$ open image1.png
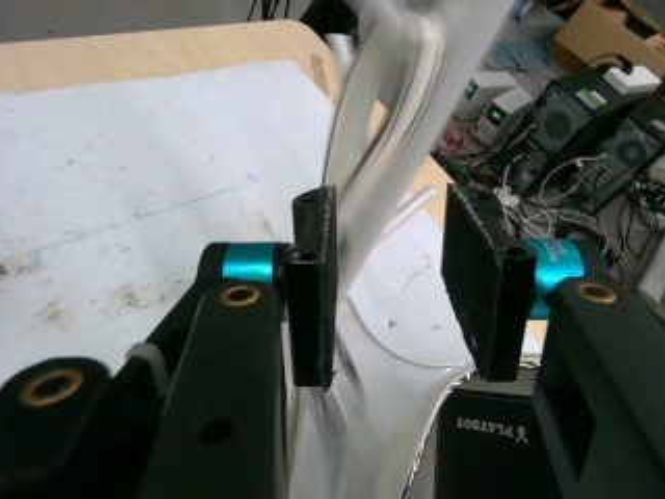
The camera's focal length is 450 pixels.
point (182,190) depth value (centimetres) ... 32.1
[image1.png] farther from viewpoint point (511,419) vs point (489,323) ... point (511,419)
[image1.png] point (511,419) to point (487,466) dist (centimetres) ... 2.3
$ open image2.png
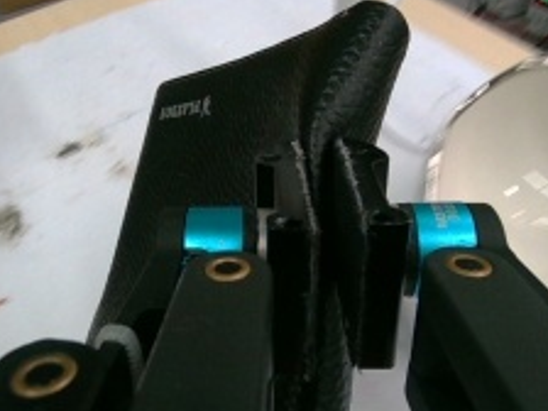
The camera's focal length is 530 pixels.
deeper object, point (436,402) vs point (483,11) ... point (483,11)
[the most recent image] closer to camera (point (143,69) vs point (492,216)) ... point (492,216)
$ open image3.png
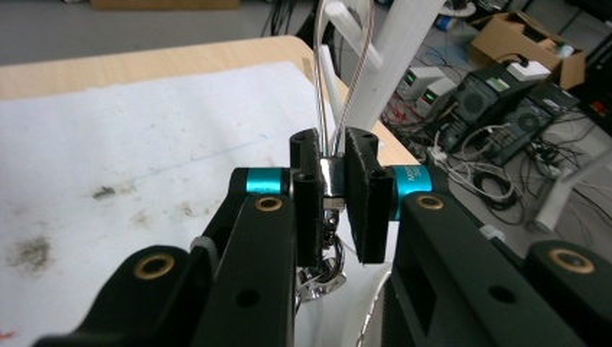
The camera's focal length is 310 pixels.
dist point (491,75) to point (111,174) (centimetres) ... 147.0
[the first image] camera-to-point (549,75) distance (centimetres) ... 206.9
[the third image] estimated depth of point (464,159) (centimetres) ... 147.0
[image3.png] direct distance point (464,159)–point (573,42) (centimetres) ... 183.1
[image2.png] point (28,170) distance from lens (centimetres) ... 34.1
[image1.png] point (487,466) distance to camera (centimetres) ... 18.2
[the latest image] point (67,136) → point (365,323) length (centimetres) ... 31.7
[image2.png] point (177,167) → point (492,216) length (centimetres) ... 9.5
